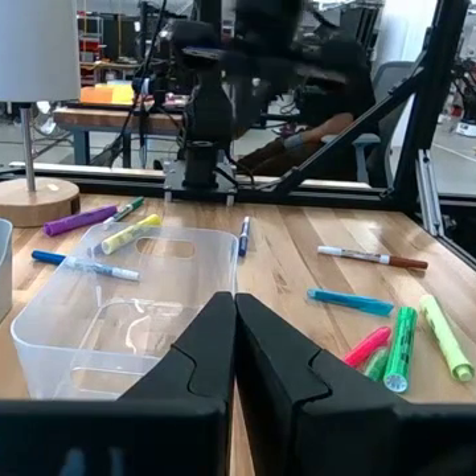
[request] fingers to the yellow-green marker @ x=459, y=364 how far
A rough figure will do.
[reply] 32 centimeters
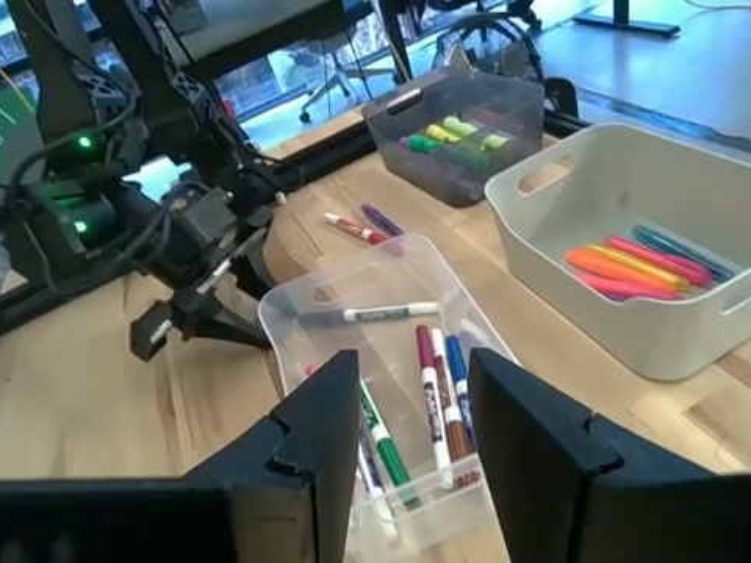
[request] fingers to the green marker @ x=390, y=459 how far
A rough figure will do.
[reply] 25 centimeters
